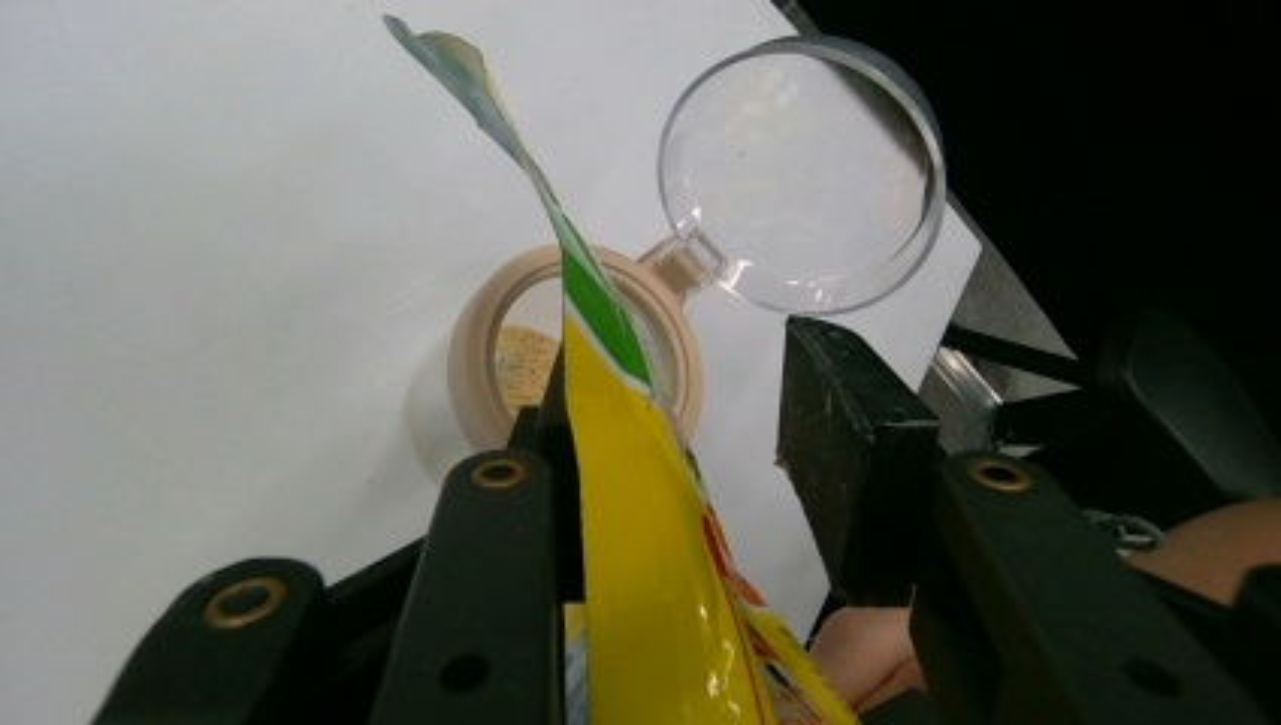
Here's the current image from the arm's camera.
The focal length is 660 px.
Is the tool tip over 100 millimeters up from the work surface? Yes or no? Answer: Yes.
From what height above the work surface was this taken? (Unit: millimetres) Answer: About 268 millimeters.
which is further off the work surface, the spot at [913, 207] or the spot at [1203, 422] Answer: The spot at [913, 207].
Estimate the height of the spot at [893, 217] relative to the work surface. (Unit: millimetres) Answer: About 158 millimeters.
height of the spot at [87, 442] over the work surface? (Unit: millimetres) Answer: About 0 millimeters.
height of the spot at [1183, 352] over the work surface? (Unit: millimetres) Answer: About 96 millimeters.
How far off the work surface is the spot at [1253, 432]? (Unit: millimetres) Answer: About 101 millimeters.
